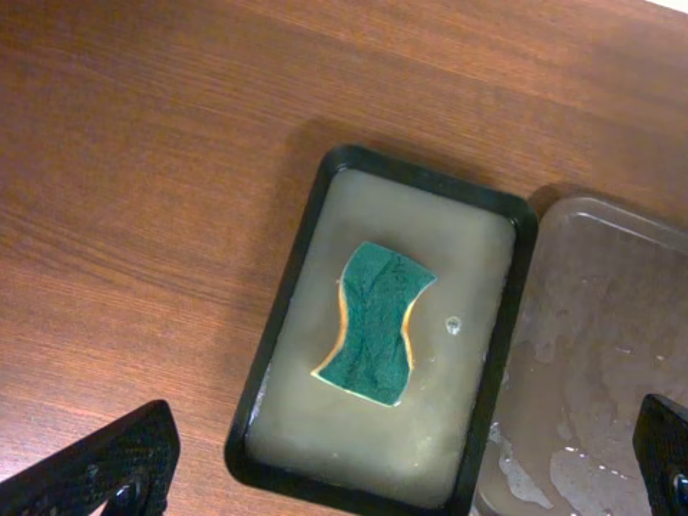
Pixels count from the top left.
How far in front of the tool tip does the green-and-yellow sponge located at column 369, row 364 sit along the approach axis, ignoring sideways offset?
8.7 inches forward.
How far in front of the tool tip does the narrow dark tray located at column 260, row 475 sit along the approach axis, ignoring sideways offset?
6.8 inches forward.
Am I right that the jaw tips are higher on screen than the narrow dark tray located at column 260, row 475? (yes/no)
Yes.
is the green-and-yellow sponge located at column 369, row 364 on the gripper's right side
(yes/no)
No
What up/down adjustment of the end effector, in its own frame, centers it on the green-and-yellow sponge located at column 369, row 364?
It's 6.4 inches down.
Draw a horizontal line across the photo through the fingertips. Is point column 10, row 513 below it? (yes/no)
Yes.
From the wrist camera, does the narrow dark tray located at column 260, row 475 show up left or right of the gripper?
Left, I think.
